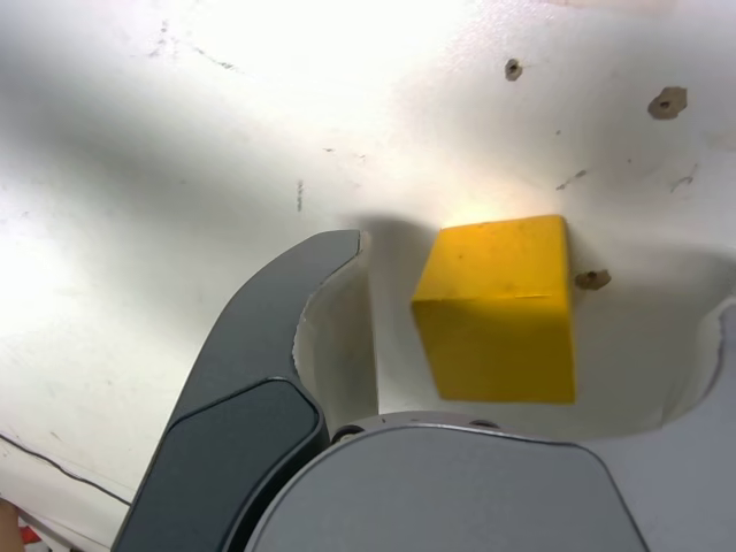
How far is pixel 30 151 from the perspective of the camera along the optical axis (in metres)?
0.199

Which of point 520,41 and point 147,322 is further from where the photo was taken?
point 147,322

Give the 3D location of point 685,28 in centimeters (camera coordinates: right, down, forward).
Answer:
(7.3, -5.6, 10.1)

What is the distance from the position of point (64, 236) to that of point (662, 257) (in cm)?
26.1

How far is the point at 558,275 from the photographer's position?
0.114 meters

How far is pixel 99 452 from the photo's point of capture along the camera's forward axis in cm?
41.3

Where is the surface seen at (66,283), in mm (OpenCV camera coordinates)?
(-171, 4, 255)

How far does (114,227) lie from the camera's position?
0.210 meters

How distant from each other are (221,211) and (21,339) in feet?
0.811

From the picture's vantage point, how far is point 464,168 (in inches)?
5.41

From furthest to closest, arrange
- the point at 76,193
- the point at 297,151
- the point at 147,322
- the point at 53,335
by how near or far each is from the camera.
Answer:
1. the point at 53,335
2. the point at 147,322
3. the point at 76,193
4. the point at 297,151

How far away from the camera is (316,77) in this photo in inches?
5.34

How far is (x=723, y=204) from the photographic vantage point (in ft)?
0.391

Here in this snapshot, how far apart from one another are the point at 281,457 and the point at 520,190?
0.350 feet

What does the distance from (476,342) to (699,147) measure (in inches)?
2.96

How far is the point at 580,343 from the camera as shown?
0.161 m

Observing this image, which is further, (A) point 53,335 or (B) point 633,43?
(A) point 53,335

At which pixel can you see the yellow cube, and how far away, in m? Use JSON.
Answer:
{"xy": [497, 308], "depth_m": 0.115}
